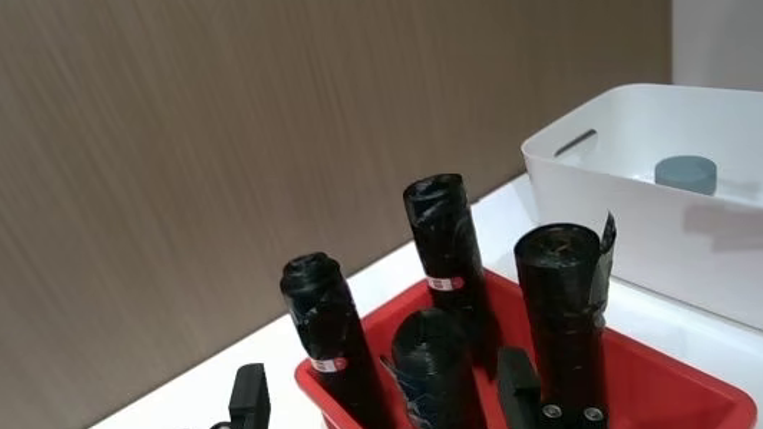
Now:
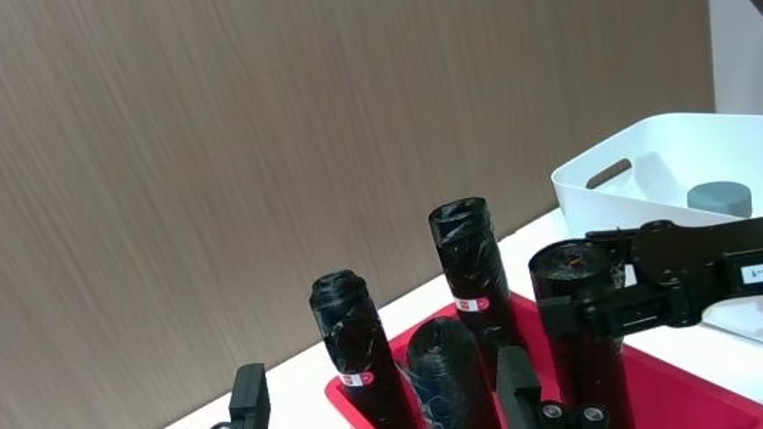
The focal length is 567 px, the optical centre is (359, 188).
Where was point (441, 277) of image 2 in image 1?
[409, 249]
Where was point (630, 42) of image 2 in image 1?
[596, 8]
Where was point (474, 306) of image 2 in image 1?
[447, 285]
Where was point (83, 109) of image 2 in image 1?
[19, 73]
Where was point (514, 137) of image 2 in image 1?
[480, 104]
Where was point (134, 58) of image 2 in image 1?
[76, 15]
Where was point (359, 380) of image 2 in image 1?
[332, 366]
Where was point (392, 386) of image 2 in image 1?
[363, 368]
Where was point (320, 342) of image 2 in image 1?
[284, 318]
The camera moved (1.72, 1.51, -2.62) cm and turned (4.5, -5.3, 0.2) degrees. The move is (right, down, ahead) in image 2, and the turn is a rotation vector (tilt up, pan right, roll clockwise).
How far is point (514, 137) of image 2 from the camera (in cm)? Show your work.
Match in image 1: (480, 104)
Lens distortion: small
With the camera's turn undone = (480, 104) rotated by (-4.5, 5.3, -0.2) degrees = (535, 147)
Disparity in x = 535 - 514 = 21 px
Pixels from centre = 535 - 359 = 176 px
Depth = (focal length * move right - pixels from centre * move ahead) / disparity = (567 * 1.72 - 176 * (-2.62)) / 21 = (975.24 - (-461.12)) / 21 = 1436.36 / 21 = 68.4 cm
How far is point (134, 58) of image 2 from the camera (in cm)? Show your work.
Match in image 1: (76, 15)
Lens distortion: small
With the camera's turn undone = (76, 15) rotated by (-4.5, 5.3, -0.2) degrees = (143, 69)
Disparity in y = 69 - 58 = 11 px
Pixels from centre = 69 - 188 = -119 px
Depth = (focal length * move down - pixels from centre * move ahead) / disparity = (567 * 1.51 - (-119) * (-2.62)) / 11 = (856.17 - 311.78) / 11 = 544.39 / 11 = 49.5 cm
